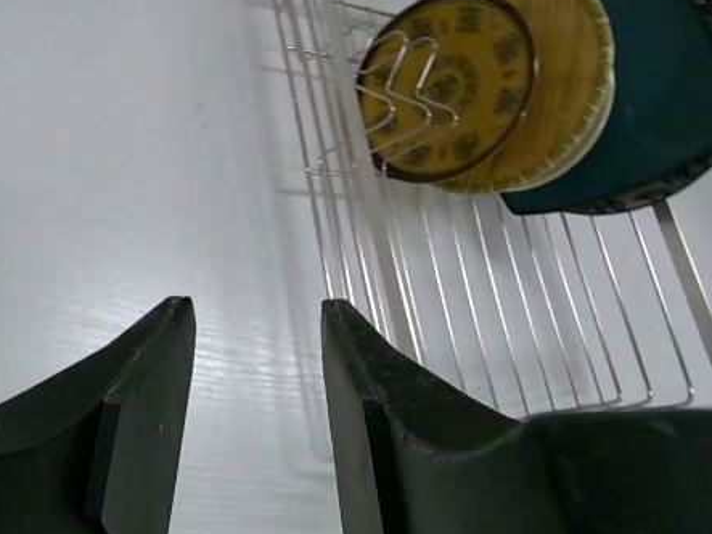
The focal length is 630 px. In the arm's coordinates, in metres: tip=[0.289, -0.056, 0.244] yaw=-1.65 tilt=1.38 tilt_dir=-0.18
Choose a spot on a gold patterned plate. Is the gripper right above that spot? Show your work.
Gold patterned plate: pixel (447, 71)
Going straight down, the gripper lands at: (65, 446)
Gap right in the image ≈ 0.218 m
Gap up in the image ≈ 0.269 m
Image right, in the arm's axes = (cos(yaw), sin(yaw)) = (cos(-1.65), sin(-1.65)) = (-0.079, -0.997)
Image up, in the arm's axes = (-sin(yaw), cos(yaw)) = (0.997, -0.079)
Move = gap right × image right + gap up × image up = 0.218 × (-0.079, -0.997) + 0.269 × (0.997, -0.079) = (0.251, -0.239) m
Target = tip + move = (0.289, -0.056) + (0.251, -0.239) = (0.540, -0.295) m
Distance to move = √(0.251² + (-0.239)²) = 0.347 m
Lined up (within 0.02 m)? 0.347 ≥ 0.02, so no
